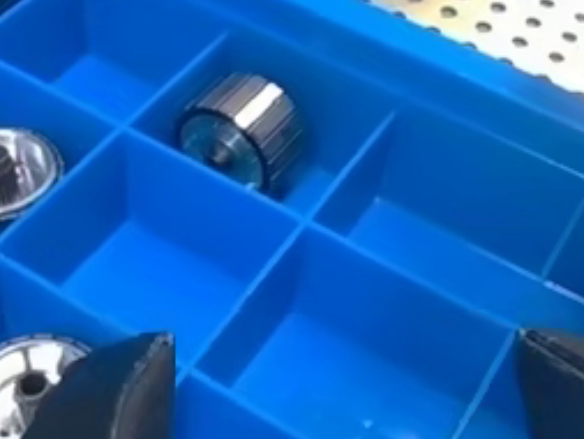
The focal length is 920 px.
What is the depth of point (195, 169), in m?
0.24
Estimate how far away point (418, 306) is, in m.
0.23
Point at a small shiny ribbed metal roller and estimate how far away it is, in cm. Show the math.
Position in the image: (241, 128)
Edges: (196, 102), (299, 153)
Span in pixels = √((299 - 196)² + (153 - 102)²) = 115 px
True span ≈ 3.4 cm
Distance from the camera = focal length · true span / span in pixels = 920 · 3.4 / 115 = 27.2 cm
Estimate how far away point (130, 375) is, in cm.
8.9
